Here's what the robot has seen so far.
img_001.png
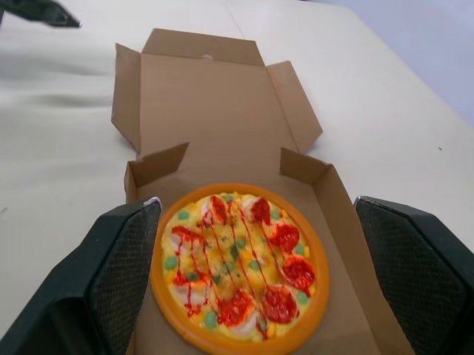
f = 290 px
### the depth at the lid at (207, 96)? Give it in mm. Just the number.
417

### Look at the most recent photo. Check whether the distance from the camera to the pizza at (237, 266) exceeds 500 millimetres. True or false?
False

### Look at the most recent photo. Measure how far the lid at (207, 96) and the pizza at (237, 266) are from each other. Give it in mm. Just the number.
256

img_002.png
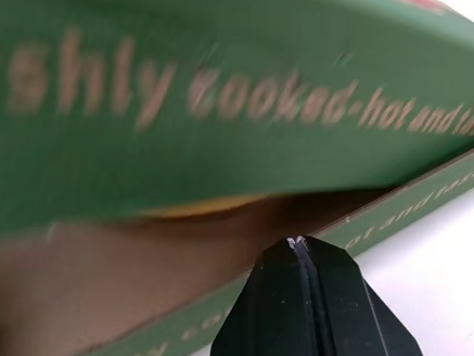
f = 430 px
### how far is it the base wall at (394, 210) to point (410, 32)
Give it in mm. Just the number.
64

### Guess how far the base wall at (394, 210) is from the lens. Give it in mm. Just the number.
125

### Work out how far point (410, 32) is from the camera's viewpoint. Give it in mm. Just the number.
75

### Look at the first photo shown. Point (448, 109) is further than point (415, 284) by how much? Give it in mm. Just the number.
487

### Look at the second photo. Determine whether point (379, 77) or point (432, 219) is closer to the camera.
point (379, 77)

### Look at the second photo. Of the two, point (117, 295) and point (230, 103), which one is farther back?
point (117, 295)

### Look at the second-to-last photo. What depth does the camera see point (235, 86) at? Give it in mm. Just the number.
445

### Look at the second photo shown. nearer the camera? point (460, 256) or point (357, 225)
point (357, 225)

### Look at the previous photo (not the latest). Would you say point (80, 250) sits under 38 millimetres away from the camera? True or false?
False

